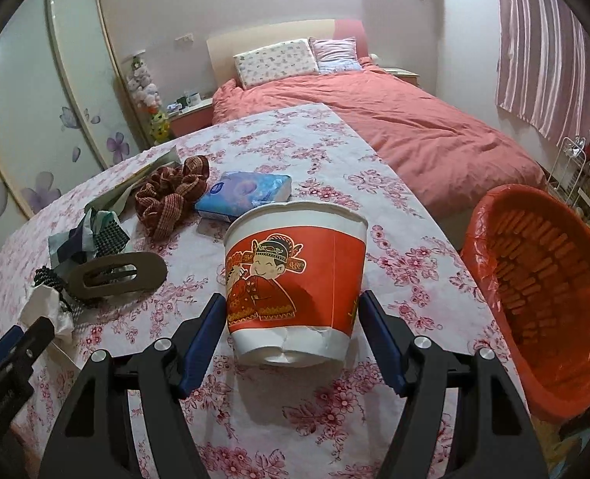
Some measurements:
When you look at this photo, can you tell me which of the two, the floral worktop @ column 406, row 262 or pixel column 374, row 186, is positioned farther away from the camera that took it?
Pixel column 374, row 186.
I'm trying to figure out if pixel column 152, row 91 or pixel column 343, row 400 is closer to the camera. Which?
Pixel column 343, row 400.
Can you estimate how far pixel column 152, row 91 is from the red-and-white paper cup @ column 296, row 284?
2244 millimeters.
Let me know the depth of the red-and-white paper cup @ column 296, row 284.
100 millimeters.
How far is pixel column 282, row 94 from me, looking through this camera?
1332 millimeters.
